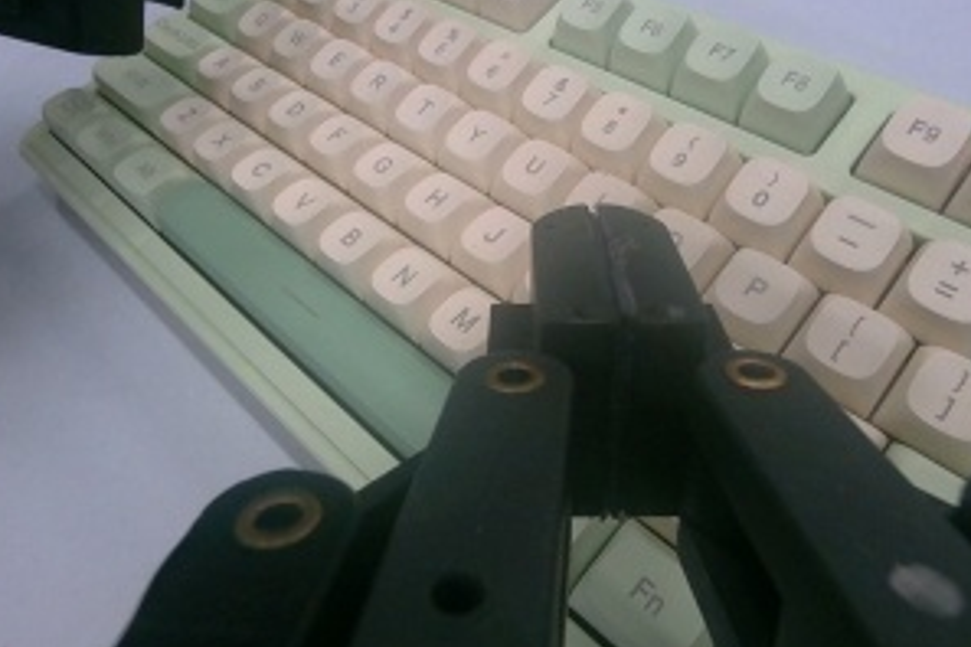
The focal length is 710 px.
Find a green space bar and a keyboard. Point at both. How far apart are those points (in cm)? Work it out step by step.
Green space bar: at (367, 364), depth ≈ 14.6 cm
Keyboard: at (407, 86), depth ≈ 18.6 cm
Offset across the image ≈ 6.7 cm
Depth offset = 18.6 - 14.6 = 4.0 cm
Distance = √(offset across the image² + depth offset²) = √(6.7² + 4.0²) = 7.8 cm
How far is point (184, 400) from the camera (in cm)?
18.1
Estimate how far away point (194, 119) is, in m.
0.197
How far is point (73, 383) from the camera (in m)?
0.190
